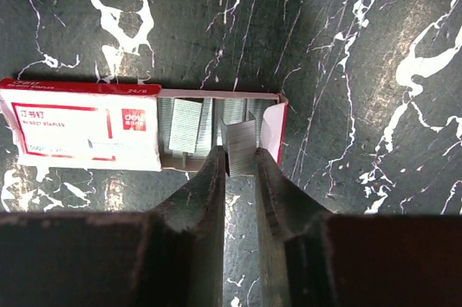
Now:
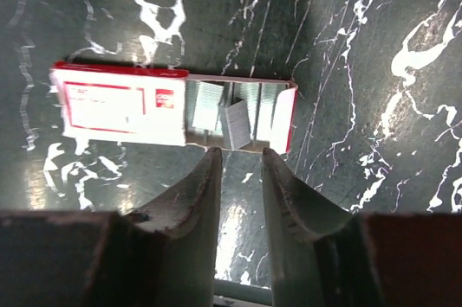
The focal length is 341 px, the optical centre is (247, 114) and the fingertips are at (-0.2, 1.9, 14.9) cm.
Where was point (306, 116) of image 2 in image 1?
[298, 133]
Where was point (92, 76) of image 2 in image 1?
[46, 96]
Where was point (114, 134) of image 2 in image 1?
[78, 161]
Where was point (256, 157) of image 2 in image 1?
[243, 179]
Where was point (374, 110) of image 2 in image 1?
[376, 124]
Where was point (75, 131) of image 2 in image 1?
[32, 159]
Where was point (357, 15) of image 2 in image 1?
[357, 17]
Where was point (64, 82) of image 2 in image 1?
[13, 104]
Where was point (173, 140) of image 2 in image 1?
[147, 165]
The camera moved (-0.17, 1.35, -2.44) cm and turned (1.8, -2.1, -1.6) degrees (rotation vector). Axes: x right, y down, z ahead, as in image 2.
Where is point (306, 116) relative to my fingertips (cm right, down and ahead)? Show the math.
Match in image 1: (298, 133)
Lens distortion: small
With the camera's turn undone = (298, 133) rotated by (-1.8, 2.1, 1.6) degrees = (310, 146)
Parallax in y = 146 - 116 = 30 px
Pixels from centre = 146 - 114 = 32 px
Depth = (focal length × move down - pixels from centre × move ahead) / parallax = (341 × 1.35 - 32 × (-2.44)) / 30 = (460.35 - (-78.08)) / 30 = 538.43 / 30 = 17.9 cm
Right of the camera = (x - centre x) × depth / focal length = (306 - 247) × 17.9 / 341 = 3.1 cm
Down from the camera = (y - centre y) × depth / focal length = (116 - 114) × 17.9 / 341 = 0.1 cm
From the fingertips = (right, down, depth) - fingertips = (3.1, 0.1, 17.9) - (-0.2, 1.9, 14.9) = (3.3, -1.8, 3.0) cm
Between the fingers? no
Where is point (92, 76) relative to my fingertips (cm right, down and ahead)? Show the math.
Match in image 1: (46, 96)
Lens distortion: small
With the camera's turn undone = (46, 96) rotated by (-1.8, 2.1, 1.6) degrees = (63, 102)
Parallax in x = 63 - 92 = -29 px
Pixels from centre = 63 - 247 = -184 px
Depth = (focal length × move right - pixels from centre × move ahead) / parallax = (341 × (-0.17) - (-184) × (-2.44)) / (-29) = (-57.97 - 448.96) / (-29) = -506.93 / (-29) = 17.5 cm
Right of the camera = (x - centre x) × depth / focal length = (92 - 247) × 17.5 / 341 = -8.0 cm
Down from the camera = (y - centre y) × depth / focal length = (76 - 114) × 17.5 / 341 = -2.0 cm
From the fingertips = (right, down, depth) - fingertips = (-8.0, -2.0, 17.5) - (-0.2, 1.9, 14.9) = (-7.8, -3.9, 2.6) cm
Between the fingers? no
